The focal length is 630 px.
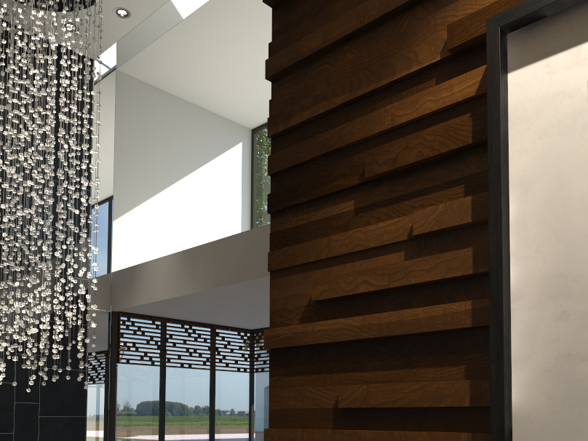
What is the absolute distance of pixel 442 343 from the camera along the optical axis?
114 centimetres

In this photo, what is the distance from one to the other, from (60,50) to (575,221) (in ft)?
27.2

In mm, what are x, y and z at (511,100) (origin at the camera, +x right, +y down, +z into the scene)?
(366, -194, 1131)

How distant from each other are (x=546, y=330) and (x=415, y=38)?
0.66 metres

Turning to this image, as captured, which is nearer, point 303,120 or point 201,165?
point 303,120

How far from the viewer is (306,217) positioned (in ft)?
4.84

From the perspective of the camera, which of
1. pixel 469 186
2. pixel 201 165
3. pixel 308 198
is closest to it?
pixel 469 186

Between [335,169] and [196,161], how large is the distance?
324 inches

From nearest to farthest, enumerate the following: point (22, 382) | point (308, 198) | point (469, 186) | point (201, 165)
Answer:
1. point (469, 186)
2. point (308, 198)
3. point (22, 382)
4. point (201, 165)

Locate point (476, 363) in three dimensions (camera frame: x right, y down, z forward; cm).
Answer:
(32, 25, 108)

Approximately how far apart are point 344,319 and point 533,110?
0.51 meters

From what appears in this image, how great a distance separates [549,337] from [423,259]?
0.30 meters

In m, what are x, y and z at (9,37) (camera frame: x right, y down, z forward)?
(-3.21, -1.99, 7.96)

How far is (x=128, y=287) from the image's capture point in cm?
774

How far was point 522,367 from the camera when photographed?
0.99m

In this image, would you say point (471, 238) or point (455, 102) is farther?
point (455, 102)

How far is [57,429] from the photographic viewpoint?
7053 mm

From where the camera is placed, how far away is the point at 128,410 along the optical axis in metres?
7.74

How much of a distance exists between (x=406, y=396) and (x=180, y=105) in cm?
878

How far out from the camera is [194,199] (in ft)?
30.6

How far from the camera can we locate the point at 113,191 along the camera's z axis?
841 cm

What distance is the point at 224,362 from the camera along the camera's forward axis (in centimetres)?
886

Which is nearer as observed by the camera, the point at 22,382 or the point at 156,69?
the point at 22,382
